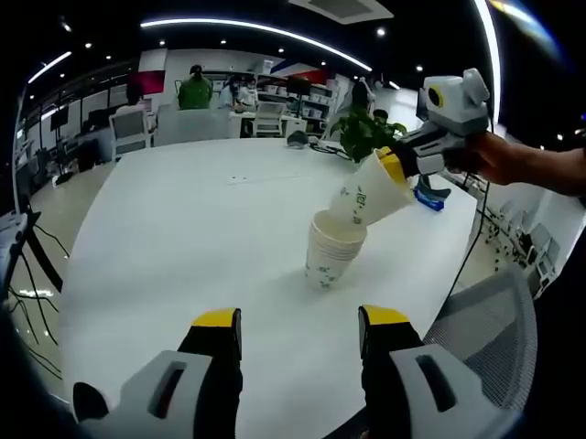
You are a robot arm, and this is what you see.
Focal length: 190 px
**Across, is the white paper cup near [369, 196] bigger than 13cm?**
no

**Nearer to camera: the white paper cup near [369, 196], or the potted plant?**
the white paper cup

